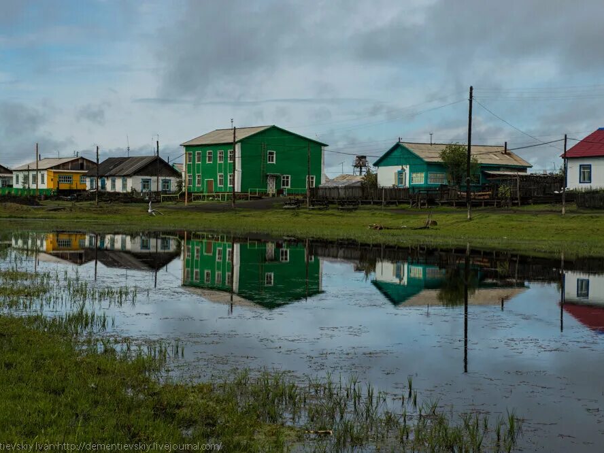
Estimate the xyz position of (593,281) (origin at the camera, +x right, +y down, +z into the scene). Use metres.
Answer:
(9.51, 1.79, 22.15)

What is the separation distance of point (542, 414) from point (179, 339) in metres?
6.85

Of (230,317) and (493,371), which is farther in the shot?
(230,317)

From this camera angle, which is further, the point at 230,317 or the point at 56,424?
the point at 230,317

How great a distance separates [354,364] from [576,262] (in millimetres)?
19416

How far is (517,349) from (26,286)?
13.3 metres

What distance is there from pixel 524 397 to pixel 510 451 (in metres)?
2.16

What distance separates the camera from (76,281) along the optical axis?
68.7ft

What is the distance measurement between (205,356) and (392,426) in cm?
429

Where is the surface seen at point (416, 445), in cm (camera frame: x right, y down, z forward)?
(129, 246, 763)

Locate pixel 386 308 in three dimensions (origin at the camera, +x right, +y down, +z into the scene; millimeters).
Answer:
(2152, 2083, 17298)

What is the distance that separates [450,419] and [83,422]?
440cm

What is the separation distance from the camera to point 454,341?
13292 mm

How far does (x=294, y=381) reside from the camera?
393 inches

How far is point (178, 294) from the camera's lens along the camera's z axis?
19.1 meters

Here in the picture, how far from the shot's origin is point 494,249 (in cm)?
3353

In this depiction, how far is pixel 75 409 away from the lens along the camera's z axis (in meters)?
7.85

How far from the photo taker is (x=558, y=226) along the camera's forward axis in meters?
42.4

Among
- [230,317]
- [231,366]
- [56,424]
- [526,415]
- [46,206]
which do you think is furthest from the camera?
[46,206]

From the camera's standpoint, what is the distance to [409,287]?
21071 mm

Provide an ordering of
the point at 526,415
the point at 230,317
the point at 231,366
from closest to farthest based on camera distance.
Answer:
1. the point at 526,415
2. the point at 231,366
3. the point at 230,317

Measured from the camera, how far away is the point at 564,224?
4301cm

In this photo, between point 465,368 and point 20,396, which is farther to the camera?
point 465,368
